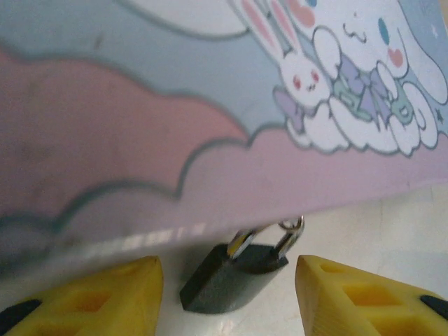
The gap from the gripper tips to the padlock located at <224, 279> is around 4 millimeters.
